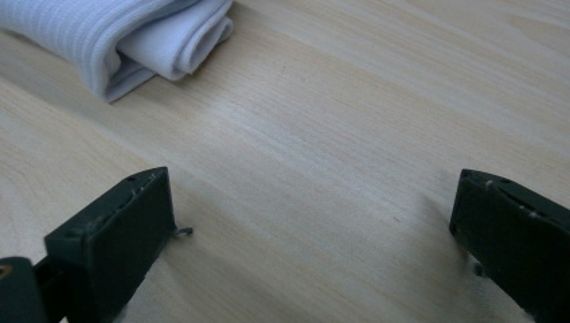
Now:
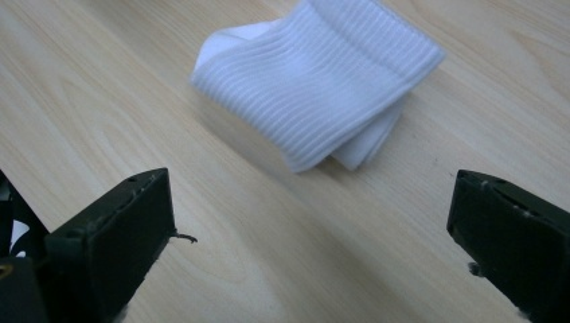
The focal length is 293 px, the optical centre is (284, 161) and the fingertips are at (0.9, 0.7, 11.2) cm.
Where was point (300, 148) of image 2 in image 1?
[74, 33]
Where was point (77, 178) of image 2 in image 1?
out of view
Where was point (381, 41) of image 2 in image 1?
out of view
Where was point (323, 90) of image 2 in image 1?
out of view
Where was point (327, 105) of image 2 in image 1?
out of view
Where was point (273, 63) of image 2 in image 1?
out of view
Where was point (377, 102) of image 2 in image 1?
out of view
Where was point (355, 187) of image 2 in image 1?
[187, 109]
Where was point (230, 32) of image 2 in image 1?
out of view
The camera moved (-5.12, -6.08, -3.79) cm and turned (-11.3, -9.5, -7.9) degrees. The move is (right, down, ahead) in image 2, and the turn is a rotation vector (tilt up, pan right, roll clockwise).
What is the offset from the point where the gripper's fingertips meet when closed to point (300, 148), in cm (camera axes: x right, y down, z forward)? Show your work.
Same point in image 1: (74, 33)
Lens distortion: small
Corrected for the turn = (74, 33) rotated by (11.3, 9.5, 7.9) degrees = (144, -52)
Parallax in y = -52 - 148 = -200 px
Pixels from centre = -52 - 161 = -213 px
Depth = (focal length * move down - pixels from centre * move ahead) / parallax = (293 * (-6.08) - (-213) * (-3.79)) / (-200) = (-1781.44 - 807.27) / (-200) = -2588.71 / (-200) = 12.9 cm
Right of the camera = (x - centre x) * depth / focal length = (300 - 284) * 12.9 / 293 = 0.7 cm
Down from the camera = (y - centre y) * depth / focal length = (148 - 161) * 12.9 / 293 = -0.6 cm
From the fingertips = (right, down, depth) - fingertips = (0.7, -0.6, 12.9) - (0.9, 0.7, 11.2) = (-0.2, -1.3, 1.7) cm
If I closed now, would that point be between the fingertips? no
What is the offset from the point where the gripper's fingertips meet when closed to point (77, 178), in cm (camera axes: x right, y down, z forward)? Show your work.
Same point in image 1: out of view, so can't triangulate
Depth: about 17.4 cm
Right of the camera = (x - centre x) * depth / focal length = (77 - 284) * 17.4 / 293 = -12.3 cm
Down from the camera = (y - centre y) * depth / focal length = (178 - 161) * 17.4 / 293 = 1.0 cm
From the fingertips = (right, down, depth) - fingertips = (-12.3, 1.0, 17.4) - (0.9, 0.7, 11.2) = (-13.2, 0.3, 6.2) cm
If I closed now, would that point be between the fingertips? no
